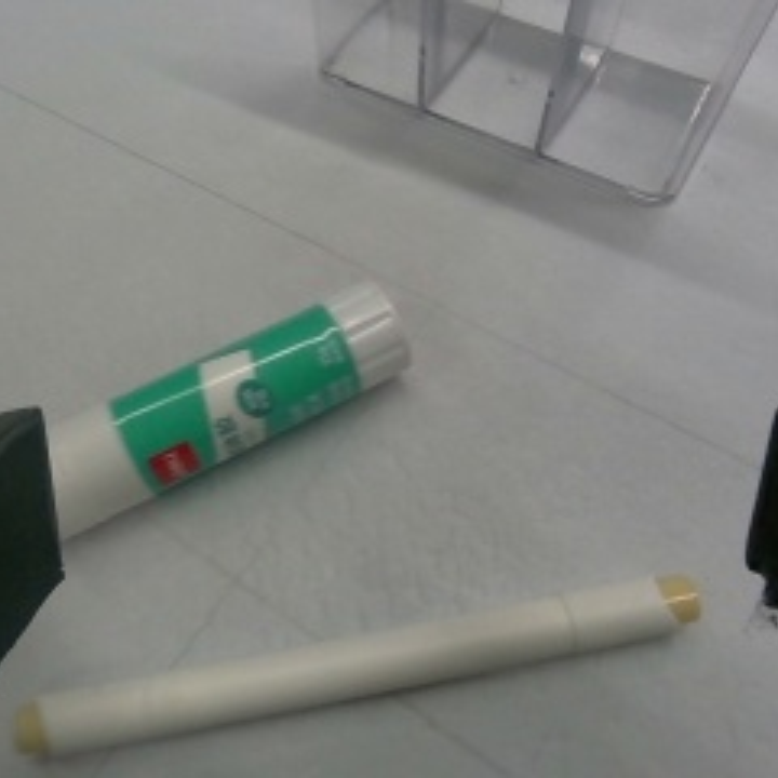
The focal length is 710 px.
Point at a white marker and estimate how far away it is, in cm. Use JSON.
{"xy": [348, 666], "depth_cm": 15.0}
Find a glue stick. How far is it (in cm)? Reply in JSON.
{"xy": [218, 416], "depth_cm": 16.4}
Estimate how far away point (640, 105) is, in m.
0.23
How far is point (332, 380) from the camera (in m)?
0.17
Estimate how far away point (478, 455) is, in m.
0.18
